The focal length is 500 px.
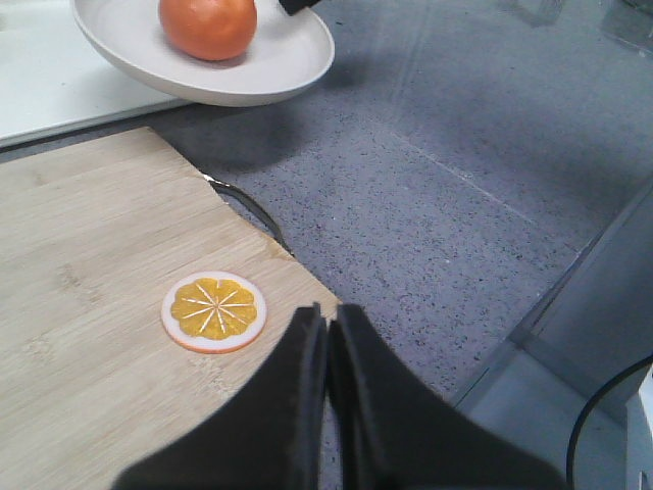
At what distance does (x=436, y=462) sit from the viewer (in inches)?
2.38

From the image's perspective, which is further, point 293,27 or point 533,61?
point 533,61

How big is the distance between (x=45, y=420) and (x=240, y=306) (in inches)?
4.21

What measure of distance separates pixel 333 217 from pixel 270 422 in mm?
328

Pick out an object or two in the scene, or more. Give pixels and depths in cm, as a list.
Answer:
- plate (266, 72): 42.1 cm
- wooden cutting board (93, 306): 27.7 cm

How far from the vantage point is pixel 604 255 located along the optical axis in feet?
3.681

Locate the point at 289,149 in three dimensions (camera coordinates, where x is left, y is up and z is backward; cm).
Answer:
(3.5, 6.7, -45.8)

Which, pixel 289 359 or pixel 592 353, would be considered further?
pixel 592 353

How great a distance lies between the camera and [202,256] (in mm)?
319

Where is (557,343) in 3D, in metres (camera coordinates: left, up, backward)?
(-0.602, -0.316, -1.318)

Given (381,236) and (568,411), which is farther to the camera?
(568,411)

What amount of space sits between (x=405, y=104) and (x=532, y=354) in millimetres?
1067

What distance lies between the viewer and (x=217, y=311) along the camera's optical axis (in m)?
0.284

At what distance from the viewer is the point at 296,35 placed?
0.450 meters

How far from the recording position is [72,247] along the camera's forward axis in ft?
1.003

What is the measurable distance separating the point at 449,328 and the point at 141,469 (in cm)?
29.7

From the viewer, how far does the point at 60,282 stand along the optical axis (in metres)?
0.286

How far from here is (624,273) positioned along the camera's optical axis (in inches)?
43.62
